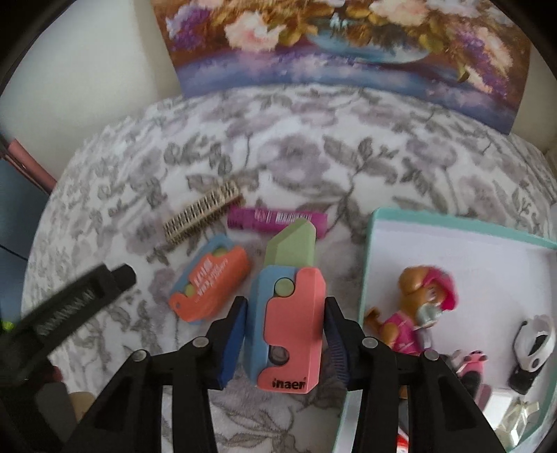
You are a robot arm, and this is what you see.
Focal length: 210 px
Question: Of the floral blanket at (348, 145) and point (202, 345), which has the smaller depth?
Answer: point (202, 345)

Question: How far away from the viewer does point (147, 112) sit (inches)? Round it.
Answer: 13 in

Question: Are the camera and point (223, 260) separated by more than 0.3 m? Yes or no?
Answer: no

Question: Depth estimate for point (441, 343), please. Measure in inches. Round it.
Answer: 5 in

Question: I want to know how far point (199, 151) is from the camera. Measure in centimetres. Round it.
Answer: 23 cm

